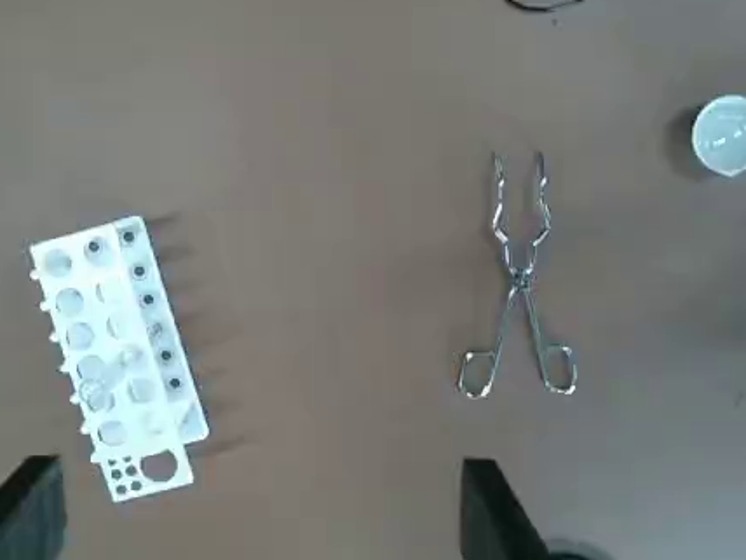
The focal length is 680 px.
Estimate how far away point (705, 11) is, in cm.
59.3
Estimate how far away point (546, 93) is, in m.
0.60
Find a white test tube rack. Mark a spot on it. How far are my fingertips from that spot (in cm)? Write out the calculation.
Where the fingertips would meet: at (267, 468), depth ~ 15.6 cm
White test tube rack: at (114, 361), depth ~ 54.2 cm
Forward = object depth - fingertip depth = 54.2 - 15.6 = 38.6 cm
Right of the fingertips ~ -14.3 cm
Down from the fingertips ~ 4.0 cm
Total distance = sqrt(forward**2 + right**2 + down**2) = sqrt(38.6**2 + (-14.3)**2 + 4.0**2) = 41.4 cm
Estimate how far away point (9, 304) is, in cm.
63.2
